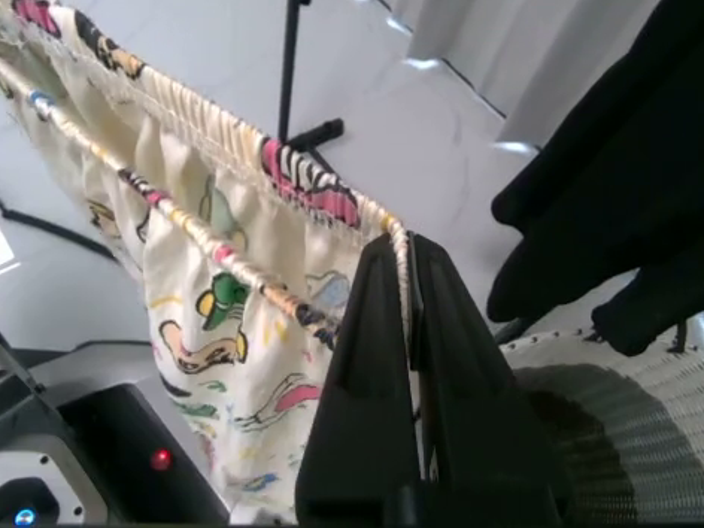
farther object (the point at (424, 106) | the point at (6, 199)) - The point at (424, 106)
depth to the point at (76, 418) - 0.71 m
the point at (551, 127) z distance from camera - 1.37 m
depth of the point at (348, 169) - 1.30 m
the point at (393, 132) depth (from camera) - 1.39 m
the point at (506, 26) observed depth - 1.32 m
